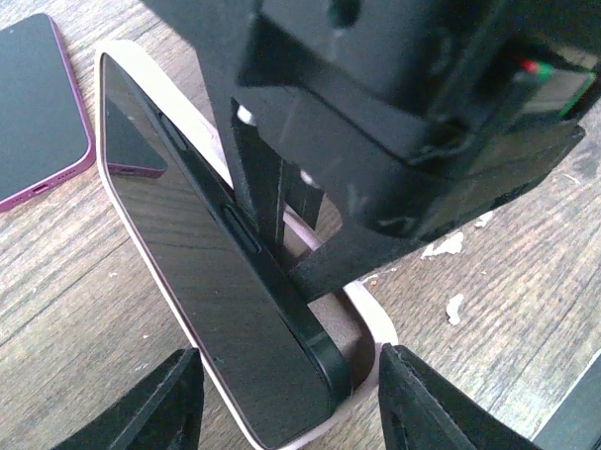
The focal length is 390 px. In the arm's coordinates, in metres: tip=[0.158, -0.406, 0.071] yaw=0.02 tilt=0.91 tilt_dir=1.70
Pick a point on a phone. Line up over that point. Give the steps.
Phone: pixel (30, 137)
Spot straight below the gripper: (291, 371)
Error right in the image ≈ -0.160 m
Error up in the image ≈ 0.137 m
Image right, in the arm's axes = (cos(yaw), sin(yaw)) = (cos(0.02), sin(0.02)) = (1.000, 0.020)
Image up, in the arm's axes = (-sin(yaw), cos(yaw)) = (-0.020, 1.000)
Move = error right · image right + error up · image up = -0.160 · (1.000, 0.020) + 0.137 · (-0.020, 1.000) = (-0.163, 0.134) m
Goal = tip + move = (0.158, -0.406) + (-0.163, 0.134) = (-0.005, -0.272) m
Length of the move = √((-0.163)² + 0.134²) = 0.211 m
Lined up to begin with (within 0.02 m)? 0.211 ≥ 0.02, so no
